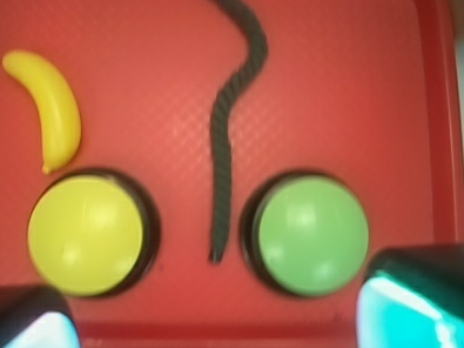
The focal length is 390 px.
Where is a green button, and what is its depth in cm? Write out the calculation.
Position in the image: (313, 235)
Edges: (309, 175), (315, 295)
Apparent span = sqrt((315 - 309)^2 + (295 - 175)^2) = 120 px
Real span: about 7.5 cm
Depth = focal length * real span / apparent span = 390 * 7.5 / 120 = 24.4 cm
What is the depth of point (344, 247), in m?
0.242
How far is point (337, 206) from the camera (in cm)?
24.4
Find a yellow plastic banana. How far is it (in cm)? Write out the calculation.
Position in the image: (53, 108)
Edges: (27, 51), (69, 162)
Apparent span = sqrt((69 - 27)^2 + (162 - 51)^2) = 119 px
Real span: about 8.2 cm
Depth = focal length * real span / apparent span = 390 * 8.2 / 119 = 26.9 cm
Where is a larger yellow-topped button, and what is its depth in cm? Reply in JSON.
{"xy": [86, 235], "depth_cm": 23.2}
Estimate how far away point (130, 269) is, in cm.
23.7
